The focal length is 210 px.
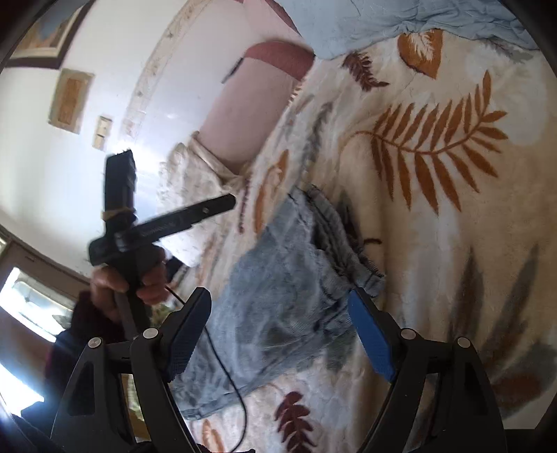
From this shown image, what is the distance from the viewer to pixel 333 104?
0.286 meters

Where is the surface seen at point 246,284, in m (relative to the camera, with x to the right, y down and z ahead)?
(-0.039, 0.070, 0.277)

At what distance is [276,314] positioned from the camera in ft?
0.655

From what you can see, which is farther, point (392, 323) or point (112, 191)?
point (112, 191)

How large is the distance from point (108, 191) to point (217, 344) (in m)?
0.291

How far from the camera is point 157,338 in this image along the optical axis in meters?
0.065

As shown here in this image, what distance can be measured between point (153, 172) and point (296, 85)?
76.0 cm

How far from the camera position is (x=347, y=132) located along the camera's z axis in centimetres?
19.5

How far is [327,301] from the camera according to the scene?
0.139 metres

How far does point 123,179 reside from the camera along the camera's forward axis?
16.4 cm

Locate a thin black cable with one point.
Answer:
[229, 376]

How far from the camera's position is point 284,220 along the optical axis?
24.1 cm

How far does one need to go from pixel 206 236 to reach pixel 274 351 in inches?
20.81

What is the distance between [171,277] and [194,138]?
581 mm

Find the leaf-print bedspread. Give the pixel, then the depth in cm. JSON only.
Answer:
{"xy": [435, 209], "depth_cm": 11.2}

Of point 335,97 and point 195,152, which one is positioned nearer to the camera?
point 335,97

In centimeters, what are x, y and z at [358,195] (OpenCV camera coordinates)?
(6.8, -3.0, 16.7)

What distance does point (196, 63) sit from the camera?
62.8 cm

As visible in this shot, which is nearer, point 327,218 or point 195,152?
point 327,218
